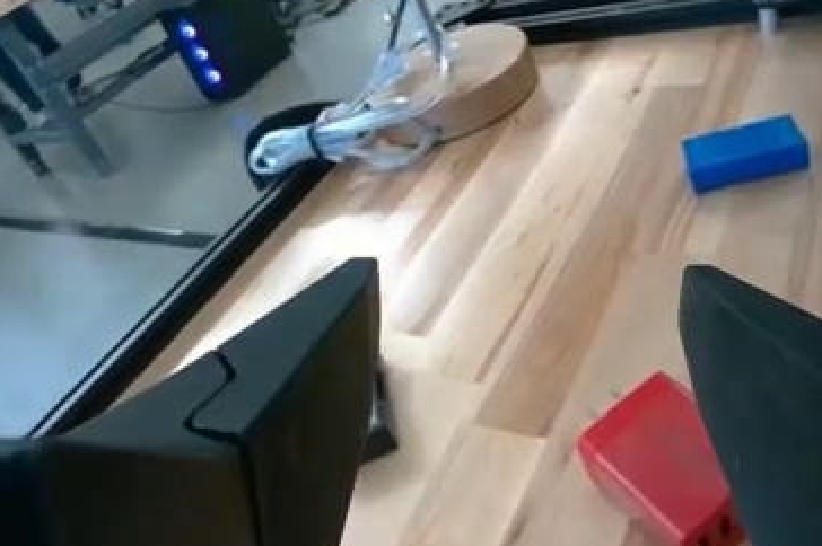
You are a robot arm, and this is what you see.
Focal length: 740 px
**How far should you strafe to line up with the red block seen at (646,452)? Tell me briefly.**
53 mm to the right to line up with the red block seen at (646,452).

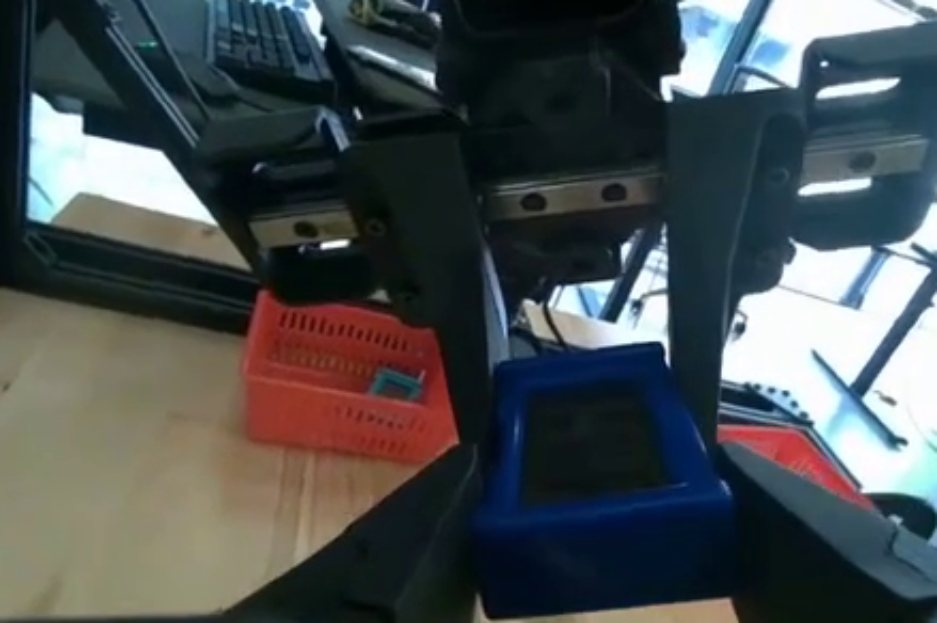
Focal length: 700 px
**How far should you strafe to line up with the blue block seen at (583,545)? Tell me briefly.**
5 mm to the left to line up with the blue block seen at (583,545).

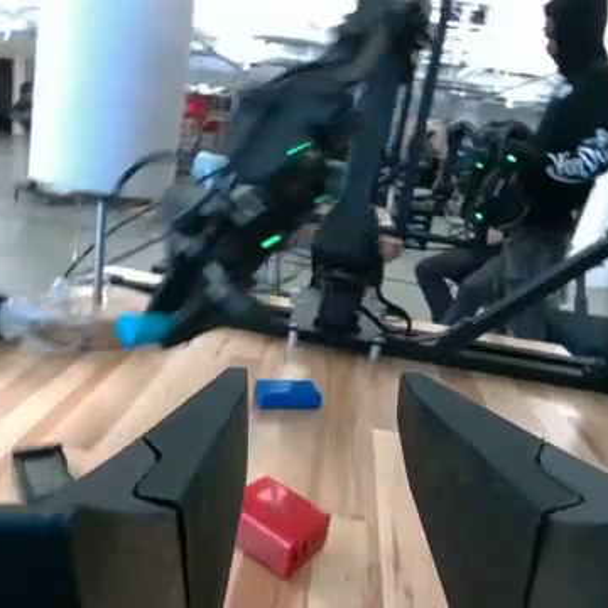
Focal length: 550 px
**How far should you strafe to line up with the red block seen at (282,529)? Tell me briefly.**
5 mm to the left to line up with the red block seen at (282,529).

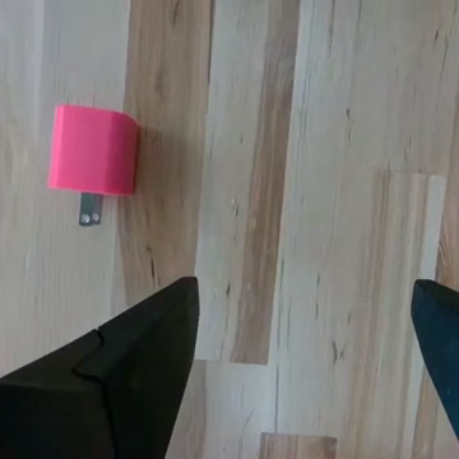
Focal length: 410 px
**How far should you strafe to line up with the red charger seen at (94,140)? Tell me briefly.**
89 mm to the left to line up with the red charger seen at (94,140).

